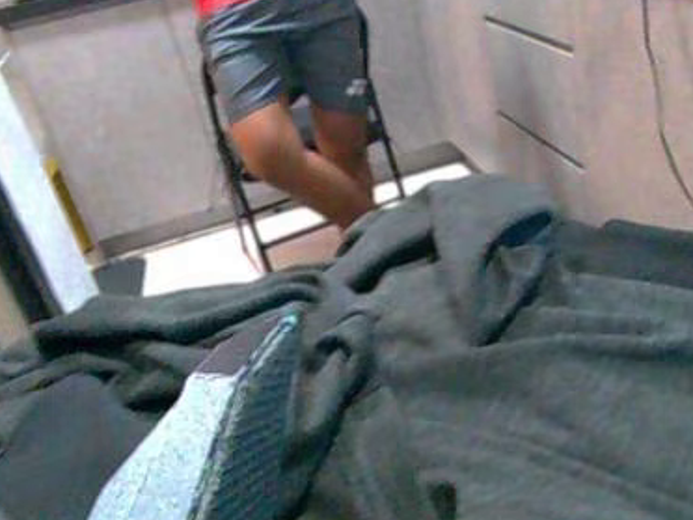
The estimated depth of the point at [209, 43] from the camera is 145 centimetres.
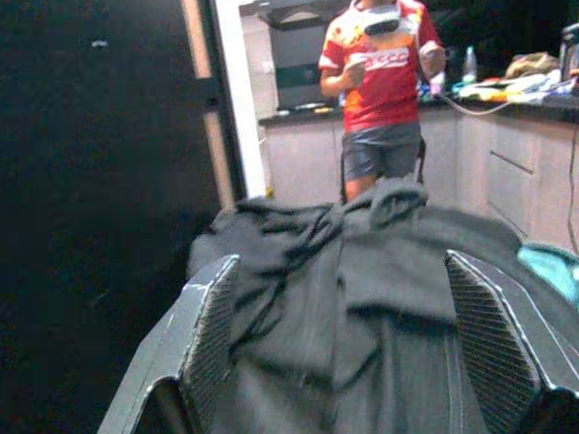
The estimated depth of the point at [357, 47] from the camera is 147 centimetres.
